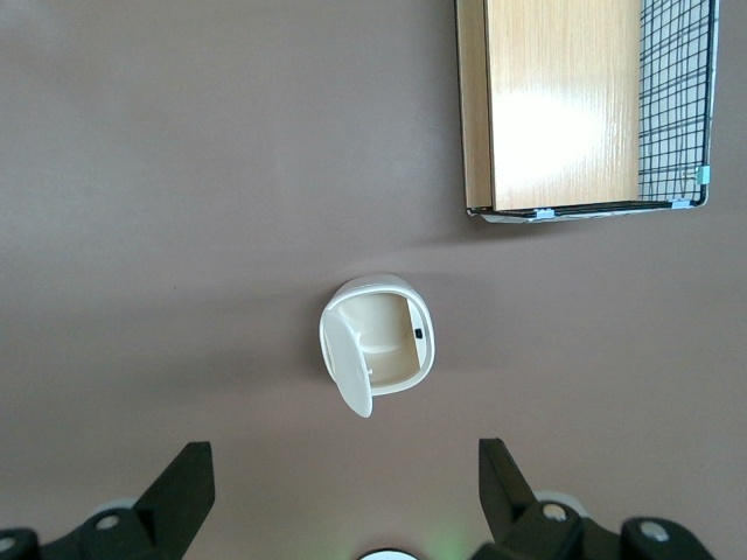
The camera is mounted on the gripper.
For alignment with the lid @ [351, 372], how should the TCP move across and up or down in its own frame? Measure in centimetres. It's 2 centimetres left and 10 centimetres down.
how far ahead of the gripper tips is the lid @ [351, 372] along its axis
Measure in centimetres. 35 centimetres from the fingertips.
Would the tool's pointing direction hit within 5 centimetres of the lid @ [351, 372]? no
